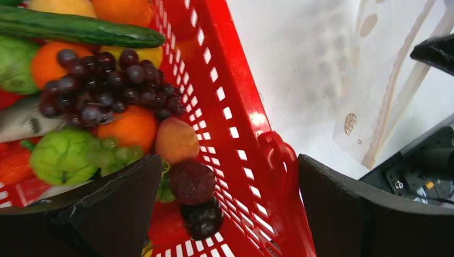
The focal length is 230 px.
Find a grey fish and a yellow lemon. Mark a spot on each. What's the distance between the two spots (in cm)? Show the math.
Grey fish: at (24, 124), depth ≈ 27.6 cm
Yellow lemon: at (149, 53), depth ≈ 29.3 cm
Difference in the image plane ≈ 17.1 cm
Depth difference = 29.3 - 27.6 = 1.7 cm
Total distance = √(difference in the image plane² + depth difference²) = √(17.1² + 1.7²) = 17.2 cm
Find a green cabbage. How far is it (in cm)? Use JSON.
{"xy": [17, 48], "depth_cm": 26.1}
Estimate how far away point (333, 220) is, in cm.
9.4
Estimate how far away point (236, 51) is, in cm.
14.0
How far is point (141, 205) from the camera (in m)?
0.118
